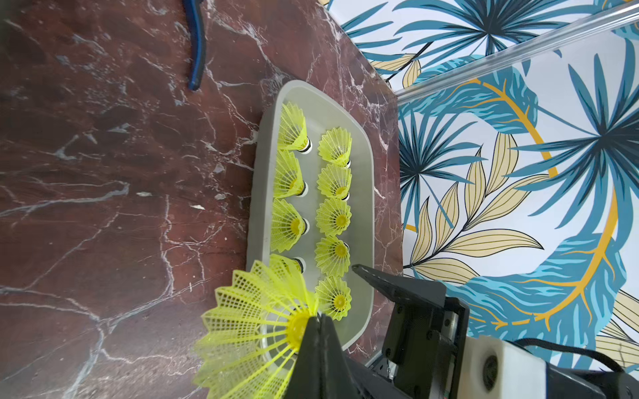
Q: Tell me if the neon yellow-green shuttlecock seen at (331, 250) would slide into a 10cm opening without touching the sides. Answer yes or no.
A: Yes.
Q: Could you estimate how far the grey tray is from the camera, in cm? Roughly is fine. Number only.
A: 38
